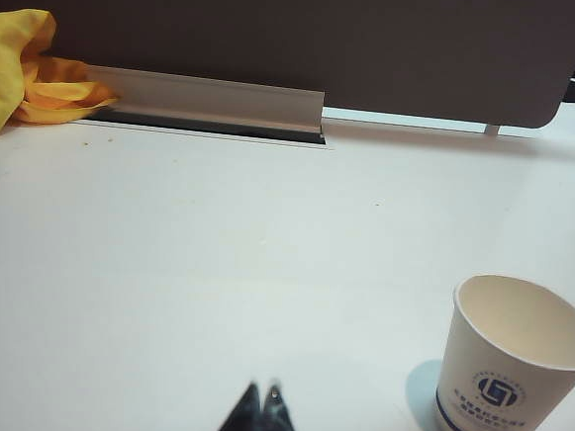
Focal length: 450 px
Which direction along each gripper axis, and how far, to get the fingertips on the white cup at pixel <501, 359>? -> 4.0 inches to the right, then 3.3 inches down, then 3.7 inches forward
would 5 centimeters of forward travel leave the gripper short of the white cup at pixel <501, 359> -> Yes
